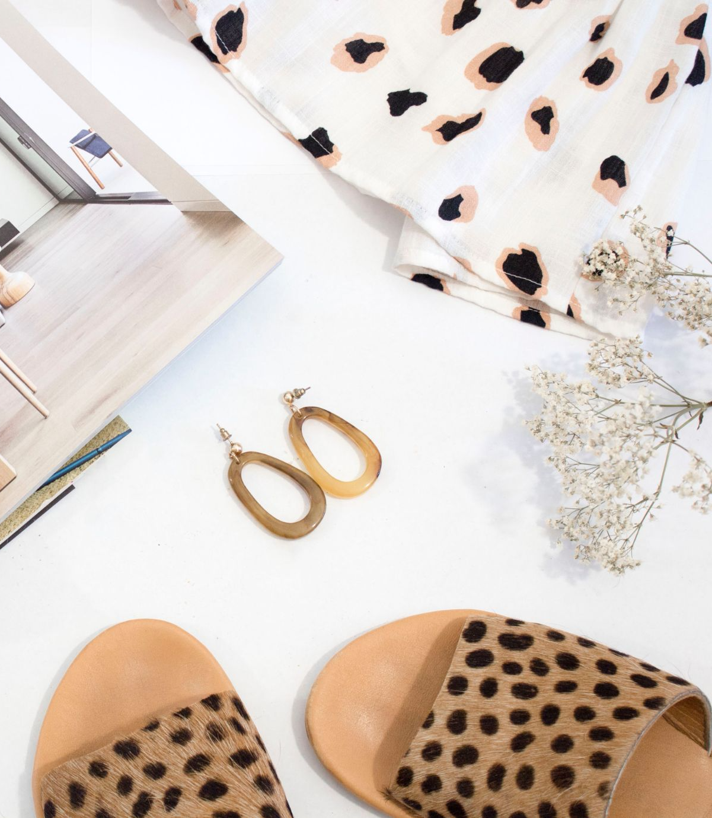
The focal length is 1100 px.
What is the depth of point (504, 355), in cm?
53.2
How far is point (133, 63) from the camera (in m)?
0.580
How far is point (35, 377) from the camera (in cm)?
46.4
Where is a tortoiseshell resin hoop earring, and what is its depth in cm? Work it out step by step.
Pixel: (260, 509)
Endpoints: (217, 427), (315, 527)
Size in the image = √((315 − 217)² + (527 − 427)²) = 140 px
True size ≈ 6.3 cm
Depth = focal length × true size / size in the image = 1100 × 6.3 / 140 = 49.5 cm
